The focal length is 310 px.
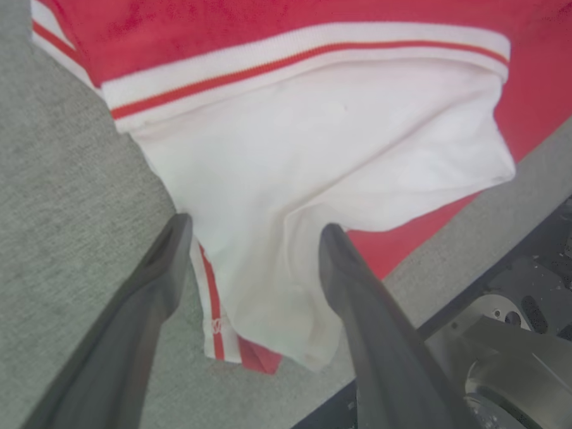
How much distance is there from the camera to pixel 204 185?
0.433ft

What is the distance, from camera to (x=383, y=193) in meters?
0.150

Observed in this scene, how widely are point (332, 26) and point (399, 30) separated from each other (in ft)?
0.106

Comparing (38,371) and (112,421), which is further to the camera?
(38,371)

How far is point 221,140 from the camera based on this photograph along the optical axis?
0.430ft

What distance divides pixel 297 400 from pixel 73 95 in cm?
17.0

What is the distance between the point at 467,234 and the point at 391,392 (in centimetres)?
13.8

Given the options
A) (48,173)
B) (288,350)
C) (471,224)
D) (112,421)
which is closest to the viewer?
(112,421)

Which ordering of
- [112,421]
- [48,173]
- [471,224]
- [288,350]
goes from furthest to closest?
1. [471,224]
2. [288,350]
3. [48,173]
4. [112,421]

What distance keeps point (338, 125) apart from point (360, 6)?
5.6cm

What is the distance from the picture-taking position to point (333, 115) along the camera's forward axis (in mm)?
140

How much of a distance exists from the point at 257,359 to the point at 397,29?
0.537 ft

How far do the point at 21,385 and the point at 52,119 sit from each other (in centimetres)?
11.0

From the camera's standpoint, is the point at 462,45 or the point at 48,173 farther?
the point at 462,45

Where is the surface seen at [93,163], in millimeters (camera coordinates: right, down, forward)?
(-78, -21, 120)

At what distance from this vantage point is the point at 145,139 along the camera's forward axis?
12.2 centimetres

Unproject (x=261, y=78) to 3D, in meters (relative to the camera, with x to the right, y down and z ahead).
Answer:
(-0.010, -0.059, 0.130)

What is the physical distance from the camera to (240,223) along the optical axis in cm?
13.6

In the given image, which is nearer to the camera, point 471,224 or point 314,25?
point 314,25

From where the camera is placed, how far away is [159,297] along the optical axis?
0.077m

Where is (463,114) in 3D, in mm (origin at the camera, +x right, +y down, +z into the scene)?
(85, -48, 150)

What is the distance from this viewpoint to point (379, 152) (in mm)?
146

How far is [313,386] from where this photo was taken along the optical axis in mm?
153
